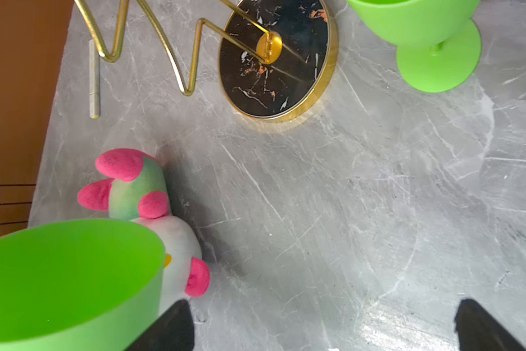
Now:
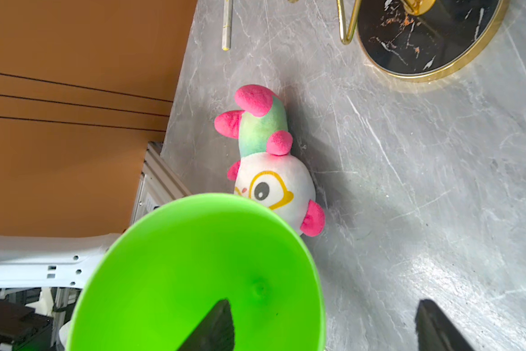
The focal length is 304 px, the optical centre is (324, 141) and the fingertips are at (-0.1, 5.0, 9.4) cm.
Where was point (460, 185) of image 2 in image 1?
[328, 208]
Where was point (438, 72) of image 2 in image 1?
[293, 111]
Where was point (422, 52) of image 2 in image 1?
[277, 95]
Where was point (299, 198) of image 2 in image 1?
[179, 259]
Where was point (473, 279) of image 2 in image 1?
[353, 293]
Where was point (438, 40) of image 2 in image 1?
[288, 83]
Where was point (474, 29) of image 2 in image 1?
[313, 71]
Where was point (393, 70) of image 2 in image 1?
[256, 114]
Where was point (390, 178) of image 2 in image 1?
[270, 216]
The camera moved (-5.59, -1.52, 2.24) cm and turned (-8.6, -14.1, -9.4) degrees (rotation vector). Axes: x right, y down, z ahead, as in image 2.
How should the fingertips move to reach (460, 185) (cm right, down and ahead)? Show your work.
In image 1: (328, 208)
Lens distortion: small
Without the rotation = (328, 208) rotated by (8.6, 14.1, 9.4) degrees = (396, 169)
Parallax in x = 396 - 460 = -64 px
Pixels from centre = 396 - 324 = 72 px
Depth = (focal length * move right - pixels from centre * move ahead) / parallax = (304 * (-5.59) - 72 * 2.24) / (-64) = (-1699.36 - 161.28) / (-64) = -1860.64 / (-64) = 29.1 cm
Right of the camera ≈ 13.0 cm
Down from the camera ≈ 4.0 cm
Offset = (right, down, depth) - fingertips = (13.0, 4.0, 29.1) - (-0.1, 5.0, 9.4) = (13.1, -1.0, 19.7) cm
Between the fingers? no
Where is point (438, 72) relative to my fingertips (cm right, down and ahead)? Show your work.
In image 1: (293, 111)
Lens distortion: small
Without the rotation = (293, 111) rotated by (8.6, 14.1, 9.4) degrees = (378, 65)
Parallax in x = 378 - 438 = -60 px
Pixels from centre = 378 - 324 = 54 px
Depth = (focal length * move right - pixels from centre * move ahead) / parallax = (304 * (-5.59) - 54 * 2.24) / (-60) = (-1699.36 - 120.96) / (-60) = -1820.32 / (-60) = 30.3 cm
Right of the camera ≈ 11.4 cm
Down from the camera ≈ -6.4 cm
Offset = (right, down, depth) - fingertips = (11.4, -6.4, 30.3) - (-0.1, 5.0, 9.4) = (11.5, -11.4, 20.9) cm
Between the fingers? no
